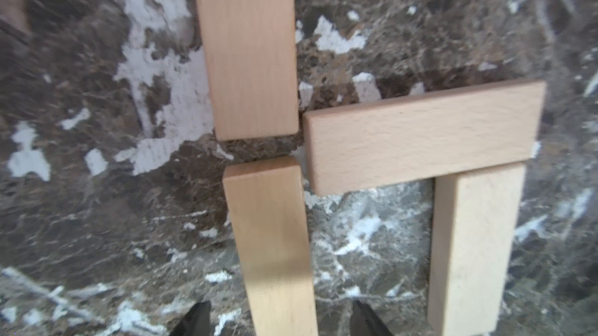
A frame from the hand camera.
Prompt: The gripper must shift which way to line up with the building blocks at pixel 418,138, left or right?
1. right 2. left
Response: 1.

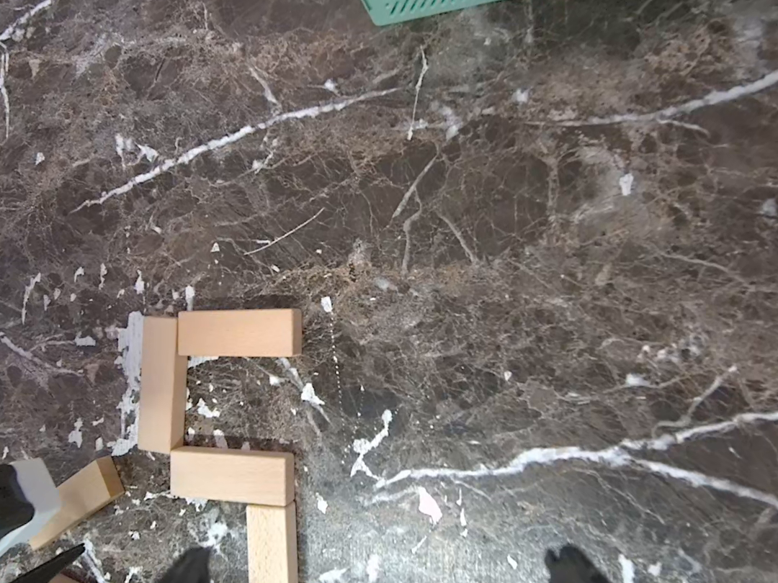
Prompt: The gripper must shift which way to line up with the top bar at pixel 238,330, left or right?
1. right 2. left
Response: 2.

